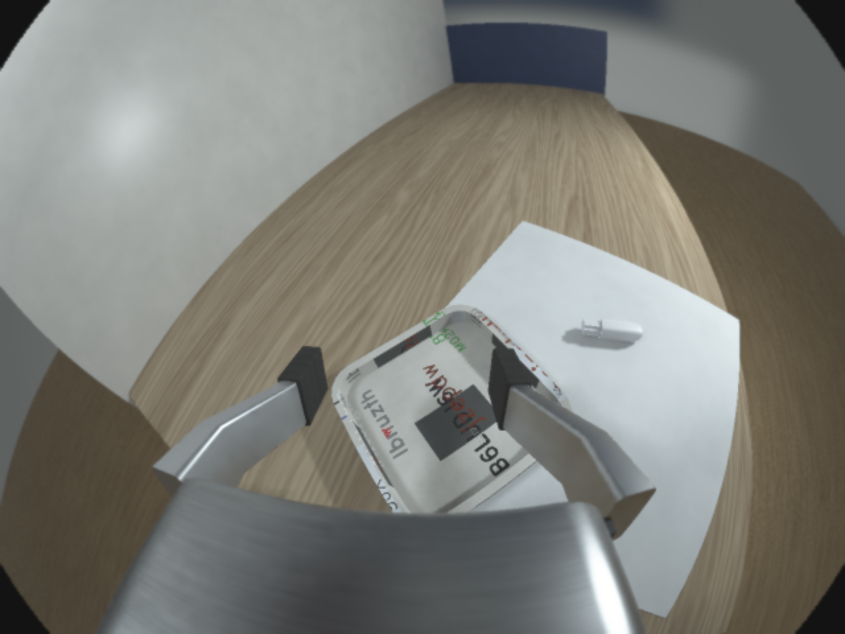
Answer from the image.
> how far to the tray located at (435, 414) from the fingertips
(in inches)
Approx. 3.3 in
> which way in the cam pic up or down so the jaws face pixel (93, 243)
Up
> From fingertips to the plug, what's the distance? (in inches)
Approx. 7.1 in
> Figure out whether pixel (93, 243) lies left or right of the hand.
Left
> Please find the distance between pixel (523, 299) and the gripper's fingertips. (in inches)
Approx. 6.6 in
> which direction should the robot hand go, and how much, to face pixel (453, 200) straight on
(in inches)
Right: 1.8 in; up: 3.2 in
> Along the approach vector, what's the offset from the TCP to pixel (93, 243)? (in inches)
Approx. 3.4 in
> Would pixel (453, 200) remain out ahead of the end effector after it moves 7 in forward? Reply YES or NO.
YES
